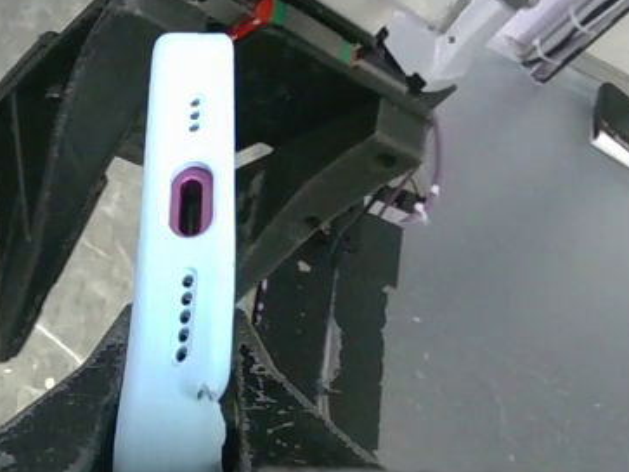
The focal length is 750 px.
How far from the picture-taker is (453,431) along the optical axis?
0.63 metres

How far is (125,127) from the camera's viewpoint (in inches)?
7.27

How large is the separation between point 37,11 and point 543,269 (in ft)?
1.77

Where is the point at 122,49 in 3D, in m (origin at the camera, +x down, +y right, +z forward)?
(-0.044, -0.045, 0.171)

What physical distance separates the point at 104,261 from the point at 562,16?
60.9 centimetres

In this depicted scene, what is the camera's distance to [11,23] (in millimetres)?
601

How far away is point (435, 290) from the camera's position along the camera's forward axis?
69.4cm

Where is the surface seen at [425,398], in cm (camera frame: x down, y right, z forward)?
(13.4, 8.9, 63.4)

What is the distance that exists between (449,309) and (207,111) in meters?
0.61

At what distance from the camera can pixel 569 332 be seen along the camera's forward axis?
2.478 ft

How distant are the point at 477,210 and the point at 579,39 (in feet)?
0.87

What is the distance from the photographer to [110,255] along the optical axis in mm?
553

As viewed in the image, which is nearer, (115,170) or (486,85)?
(115,170)

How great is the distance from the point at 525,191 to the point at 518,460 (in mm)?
294

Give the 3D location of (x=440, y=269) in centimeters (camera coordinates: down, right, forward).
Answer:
(3.1, 11.4, 70.9)

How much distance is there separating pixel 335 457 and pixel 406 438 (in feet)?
1.80

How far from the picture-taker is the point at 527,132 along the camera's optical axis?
0.87 meters

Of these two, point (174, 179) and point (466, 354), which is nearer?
point (174, 179)

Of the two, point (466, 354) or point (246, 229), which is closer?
point (246, 229)

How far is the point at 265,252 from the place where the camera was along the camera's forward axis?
0.23 m

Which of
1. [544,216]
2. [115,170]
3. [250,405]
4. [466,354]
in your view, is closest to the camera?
[250,405]

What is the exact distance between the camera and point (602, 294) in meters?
0.81

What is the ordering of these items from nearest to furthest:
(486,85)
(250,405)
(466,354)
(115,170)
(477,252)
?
(250,405), (115,170), (466,354), (477,252), (486,85)
